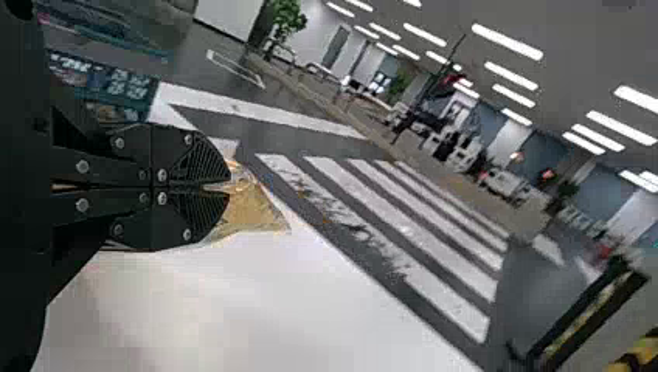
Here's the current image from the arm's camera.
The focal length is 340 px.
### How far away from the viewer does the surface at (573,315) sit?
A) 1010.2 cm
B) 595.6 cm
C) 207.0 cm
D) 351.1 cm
C

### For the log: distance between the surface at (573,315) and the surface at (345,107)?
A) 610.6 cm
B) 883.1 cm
A

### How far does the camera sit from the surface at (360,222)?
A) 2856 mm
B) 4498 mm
A

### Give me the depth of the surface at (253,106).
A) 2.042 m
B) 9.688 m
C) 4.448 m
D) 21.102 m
C

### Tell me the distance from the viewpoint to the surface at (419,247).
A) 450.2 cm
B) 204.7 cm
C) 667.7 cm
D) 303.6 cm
D

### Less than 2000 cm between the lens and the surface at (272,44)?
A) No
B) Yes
B

